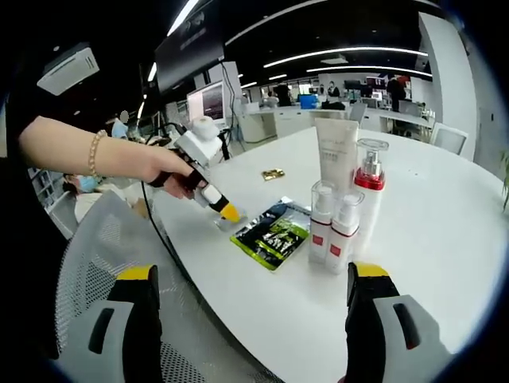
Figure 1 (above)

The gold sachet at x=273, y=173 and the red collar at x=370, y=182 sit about 14.9 inches from each other.
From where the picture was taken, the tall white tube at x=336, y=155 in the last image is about 7.2 inches away.
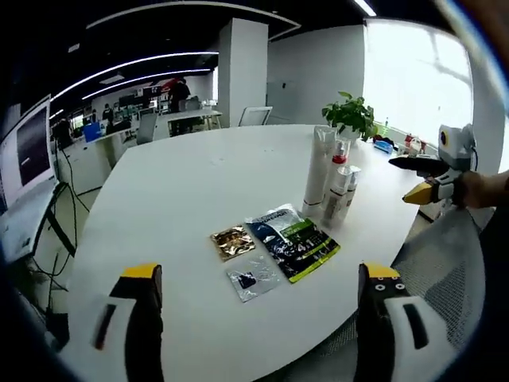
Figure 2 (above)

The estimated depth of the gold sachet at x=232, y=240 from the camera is 11.4 inches.
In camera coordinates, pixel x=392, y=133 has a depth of 65.6 inches.
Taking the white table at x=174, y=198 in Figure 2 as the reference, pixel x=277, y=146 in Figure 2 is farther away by 15.5 inches.
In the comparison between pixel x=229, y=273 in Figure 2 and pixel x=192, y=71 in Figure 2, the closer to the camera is pixel x=229, y=273 in Figure 2.
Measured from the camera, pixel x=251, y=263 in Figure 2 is 9.8 inches away.
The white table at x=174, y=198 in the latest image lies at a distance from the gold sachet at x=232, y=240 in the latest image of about 8.1 inches.
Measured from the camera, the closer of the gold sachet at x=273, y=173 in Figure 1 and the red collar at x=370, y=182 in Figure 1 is the red collar.
